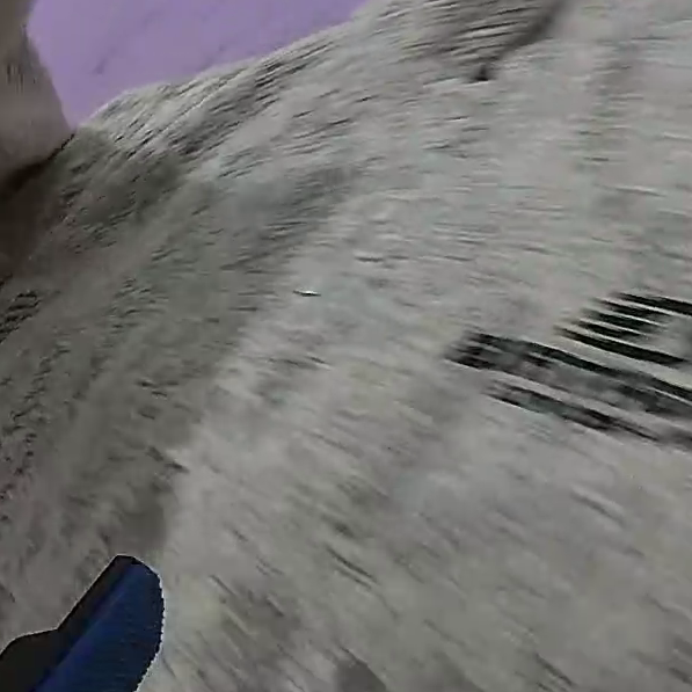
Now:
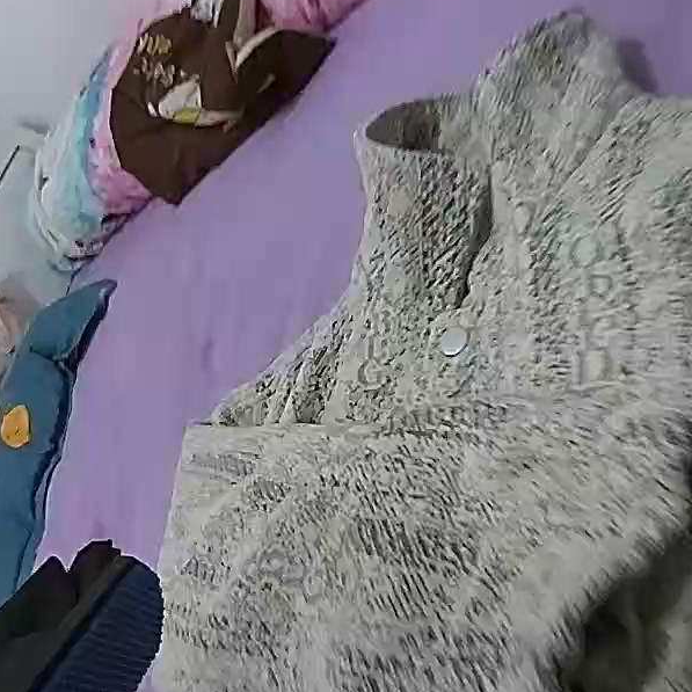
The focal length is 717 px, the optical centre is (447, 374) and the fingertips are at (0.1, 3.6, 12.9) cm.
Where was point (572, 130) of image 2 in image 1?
out of view
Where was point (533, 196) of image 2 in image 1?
[628, 17]
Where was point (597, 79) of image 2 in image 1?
out of view
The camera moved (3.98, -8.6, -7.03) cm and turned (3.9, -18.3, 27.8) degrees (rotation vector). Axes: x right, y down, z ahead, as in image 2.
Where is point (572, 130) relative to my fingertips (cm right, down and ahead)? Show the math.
Match in image 1: out of view, so can't triangulate
Depth ≈ 31.4 cm
Right of the camera ≈ 5.8 cm
Down from the camera ≈ -11.3 cm
From the fingertips = (right, down, depth) − fingertips = (5.8, -11.3, 31.4) − (0.1, 3.6, 12.9) = (5.7, -14.9, 18.5) cm
Between the fingers? no
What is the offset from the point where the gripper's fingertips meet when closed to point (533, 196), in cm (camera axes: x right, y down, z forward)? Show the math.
Match in image 1: (628, 17)
Lens distortion: too large to triangulate
Depth ≈ 32.3 cm
Right of the camera ≈ 4.0 cm
Down from the camera ≈ -8.3 cm
From the fingertips = (right, down, depth) − fingertips = (4.0, -8.3, 32.3) − (0.1, 3.6, 12.9) = (3.9, -11.9, 19.4) cm
Between the fingers? no
